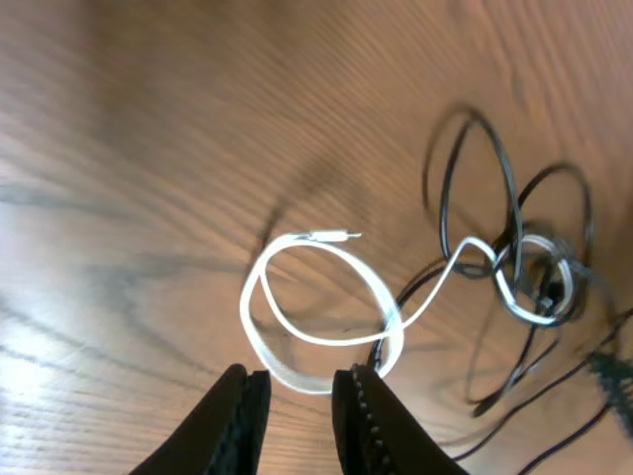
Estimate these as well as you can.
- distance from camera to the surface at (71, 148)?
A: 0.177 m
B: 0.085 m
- A
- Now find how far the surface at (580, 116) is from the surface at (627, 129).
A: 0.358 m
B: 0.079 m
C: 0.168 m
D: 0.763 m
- B
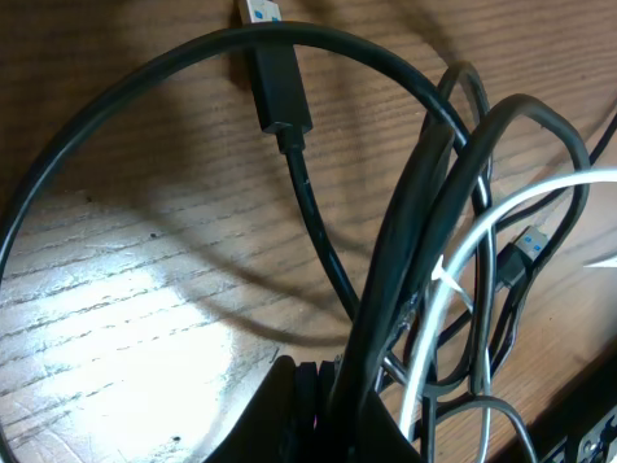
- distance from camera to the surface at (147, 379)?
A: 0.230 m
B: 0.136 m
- B
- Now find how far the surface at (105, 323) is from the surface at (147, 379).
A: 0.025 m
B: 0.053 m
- A
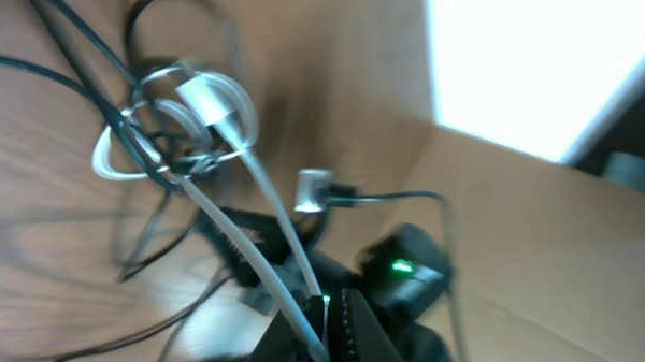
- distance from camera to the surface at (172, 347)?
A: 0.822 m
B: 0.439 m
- B
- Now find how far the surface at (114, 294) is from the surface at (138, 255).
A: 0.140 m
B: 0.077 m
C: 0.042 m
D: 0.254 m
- C
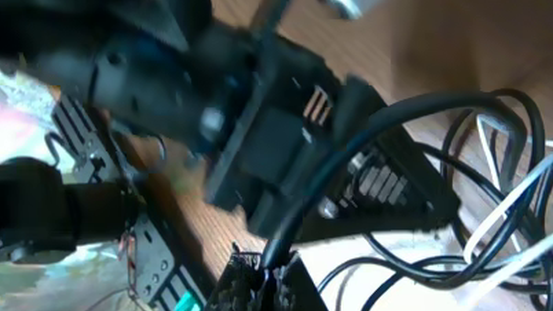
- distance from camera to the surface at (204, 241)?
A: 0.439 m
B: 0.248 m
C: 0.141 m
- A
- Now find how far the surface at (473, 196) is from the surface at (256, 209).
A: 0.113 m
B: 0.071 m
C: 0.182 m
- C
